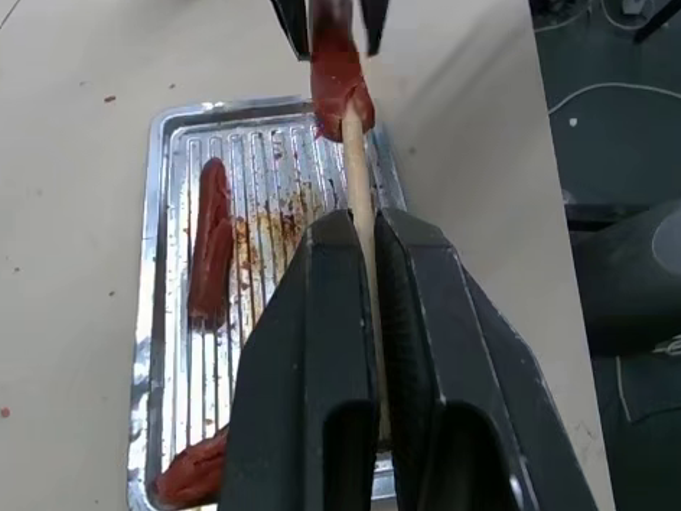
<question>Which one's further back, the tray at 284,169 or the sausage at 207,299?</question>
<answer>The tray, it's more distant.</answer>
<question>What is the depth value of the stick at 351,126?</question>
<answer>Close to 13.4cm.</answer>
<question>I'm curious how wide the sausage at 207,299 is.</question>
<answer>Maybe 1.8cm.</answer>
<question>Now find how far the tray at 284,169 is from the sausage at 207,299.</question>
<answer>roughly 9.3cm</answer>
